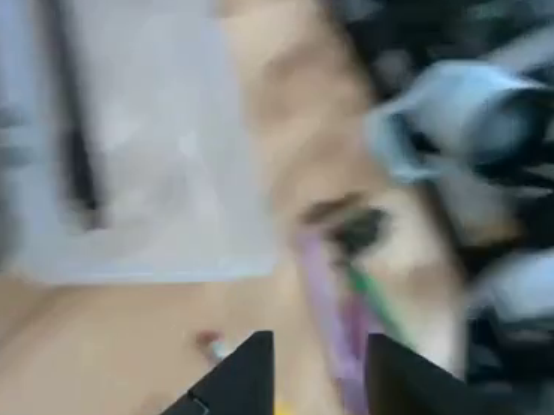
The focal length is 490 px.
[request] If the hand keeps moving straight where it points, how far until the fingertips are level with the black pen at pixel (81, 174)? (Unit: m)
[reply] 0.091 meters.
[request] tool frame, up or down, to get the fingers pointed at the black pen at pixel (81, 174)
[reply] Up.
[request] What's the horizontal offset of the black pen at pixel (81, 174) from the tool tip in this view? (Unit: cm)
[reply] 8.6 centimeters to the left.
